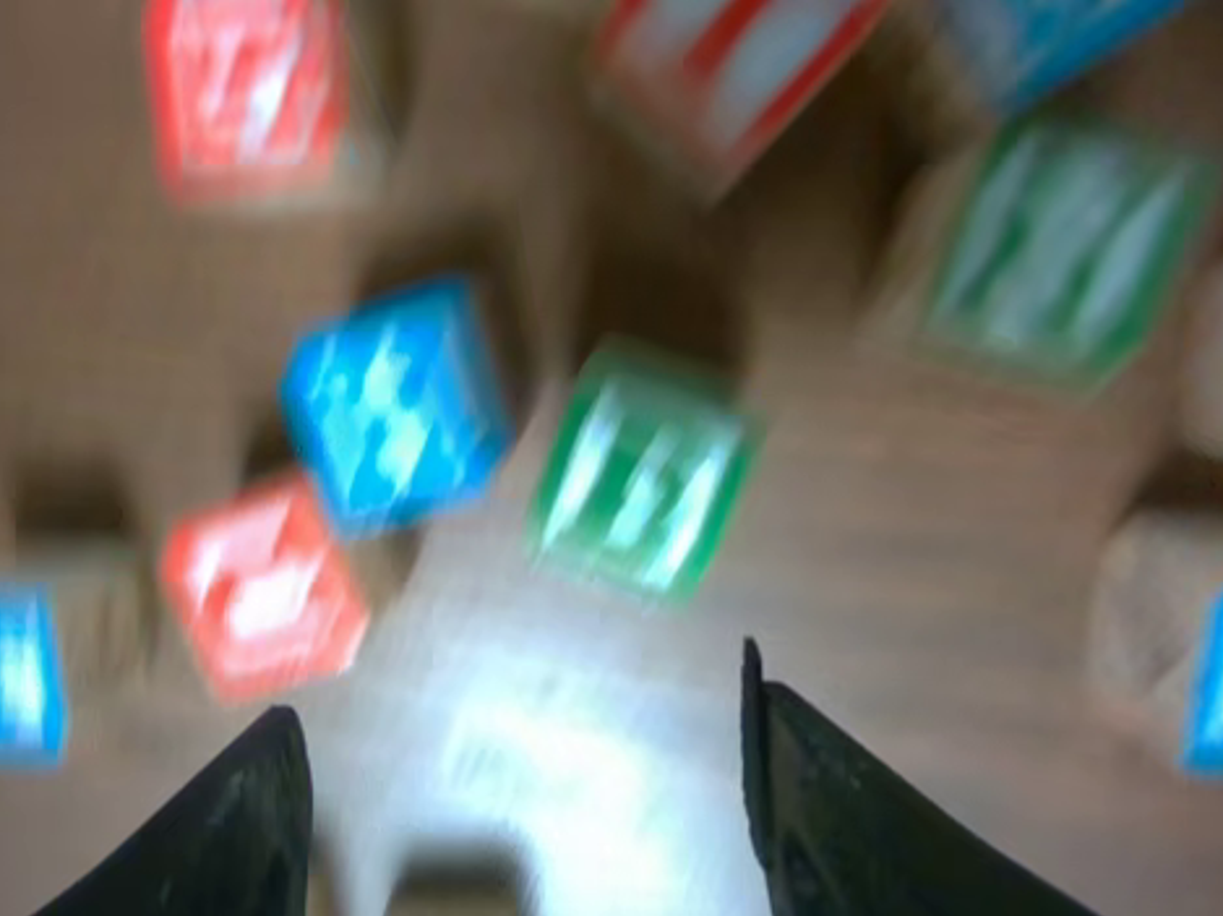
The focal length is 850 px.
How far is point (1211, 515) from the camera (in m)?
0.15
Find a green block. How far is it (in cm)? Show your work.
Location: (1080, 215)
Opposite edges: (1026, 372), (1111, 128)
Apparent span = √((1111 − 1026)² + (372 − 128)²) = 258 px
Real span ≈ 3.4 cm
Depth = focal length × real span ÷ apparent span = 850 × 3.4 ÷ 258 = 11.2 cm
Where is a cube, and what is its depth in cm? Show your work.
Location: (397, 426)
Opposite edges: (363, 306), (432, 512)
Apparent span = √((432 − 363)² + (512 − 306)²) = 217 px
Real span ≈ 3.5 cm
Depth = focal length × real span ÷ apparent span = 850 × 3.5 ÷ 217 = 13.7 cm
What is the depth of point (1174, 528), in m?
0.14
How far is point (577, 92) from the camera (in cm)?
15.1
